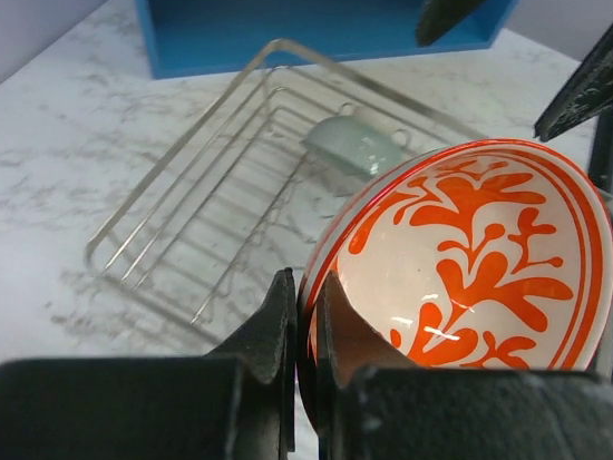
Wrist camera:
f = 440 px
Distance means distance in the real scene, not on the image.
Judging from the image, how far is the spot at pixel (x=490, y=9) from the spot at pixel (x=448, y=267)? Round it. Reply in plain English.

Straight-line distance, the spot at pixel (x=490, y=9) to the spot at pixel (x=448, y=267): 62 cm.

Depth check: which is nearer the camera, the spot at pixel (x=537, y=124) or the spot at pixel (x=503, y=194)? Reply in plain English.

Looking at the spot at pixel (x=537, y=124) and the spot at pixel (x=503, y=194), the camera sits closer to the spot at pixel (x=503, y=194).

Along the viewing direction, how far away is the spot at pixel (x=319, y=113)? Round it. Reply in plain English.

The distance from the camera to the spot at pixel (x=319, y=113) comes out to 57 cm.

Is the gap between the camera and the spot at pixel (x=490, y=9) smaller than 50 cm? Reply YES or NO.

NO.

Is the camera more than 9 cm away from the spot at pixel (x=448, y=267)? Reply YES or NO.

YES.

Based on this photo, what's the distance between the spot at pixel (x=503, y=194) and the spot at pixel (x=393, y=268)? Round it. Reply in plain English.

As the crow flies, the spot at pixel (x=503, y=194) to the spot at pixel (x=393, y=268) is 5 cm.

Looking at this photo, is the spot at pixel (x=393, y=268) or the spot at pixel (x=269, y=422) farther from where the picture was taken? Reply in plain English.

Measured from the camera, the farther of the spot at pixel (x=393, y=268) and the spot at pixel (x=269, y=422) is the spot at pixel (x=393, y=268).

